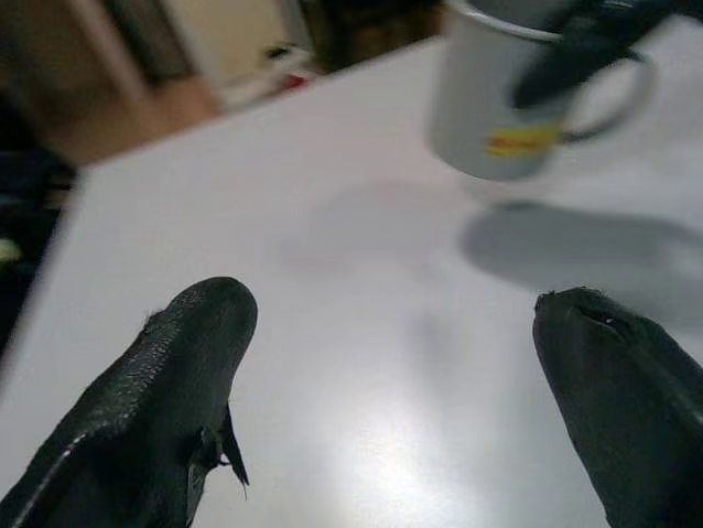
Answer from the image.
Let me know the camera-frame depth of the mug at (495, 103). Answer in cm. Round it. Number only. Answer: 20
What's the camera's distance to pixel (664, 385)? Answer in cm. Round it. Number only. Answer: 6
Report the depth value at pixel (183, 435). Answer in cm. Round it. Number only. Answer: 6
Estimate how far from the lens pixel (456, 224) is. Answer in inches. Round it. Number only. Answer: 11
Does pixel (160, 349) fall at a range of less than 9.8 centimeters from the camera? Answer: yes
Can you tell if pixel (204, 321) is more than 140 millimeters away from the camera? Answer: no
